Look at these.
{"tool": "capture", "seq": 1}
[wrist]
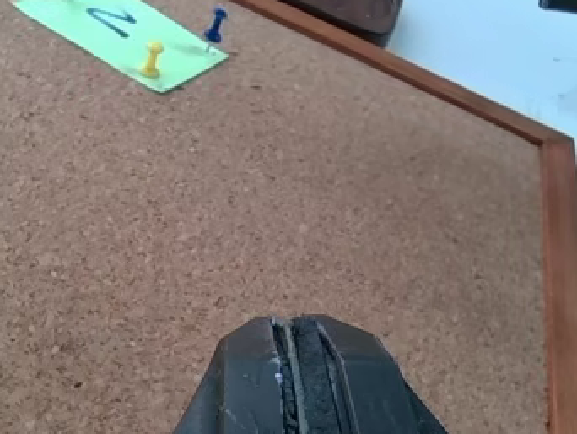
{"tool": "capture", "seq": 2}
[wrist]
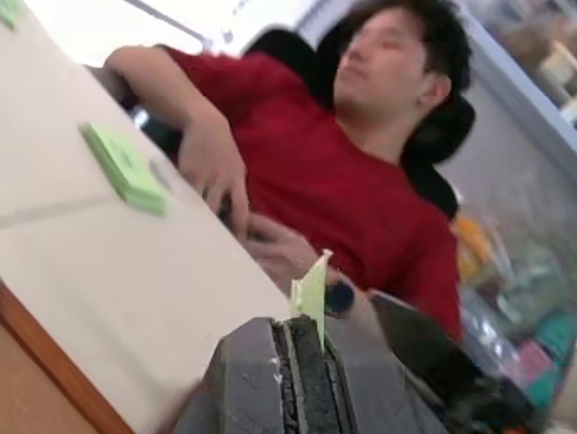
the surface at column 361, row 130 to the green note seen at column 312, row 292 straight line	96.3 centimetres.
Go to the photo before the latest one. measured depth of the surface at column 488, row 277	24.4 centimetres.
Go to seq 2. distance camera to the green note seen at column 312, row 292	10.6 centimetres.
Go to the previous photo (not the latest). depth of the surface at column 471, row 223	26.6 centimetres.
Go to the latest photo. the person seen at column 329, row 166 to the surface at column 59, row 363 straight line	75.9 centimetres.
